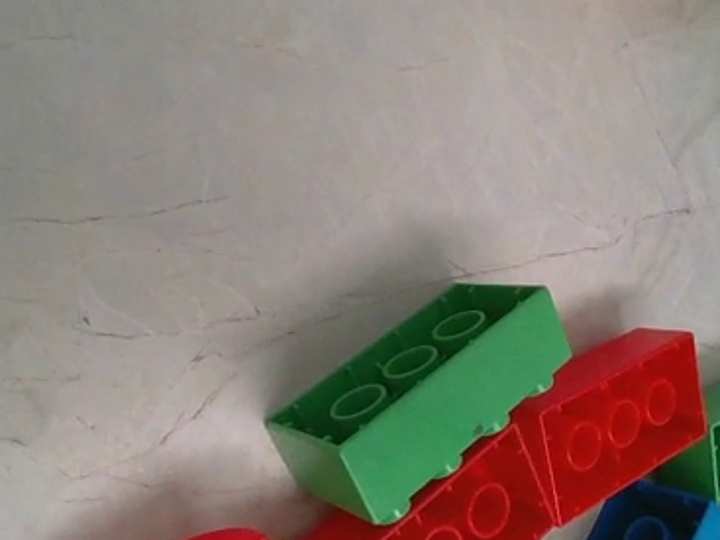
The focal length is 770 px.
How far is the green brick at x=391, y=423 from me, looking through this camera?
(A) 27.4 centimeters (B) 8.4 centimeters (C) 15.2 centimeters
(C)
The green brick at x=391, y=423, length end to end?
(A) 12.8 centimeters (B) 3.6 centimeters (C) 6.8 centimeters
(C)
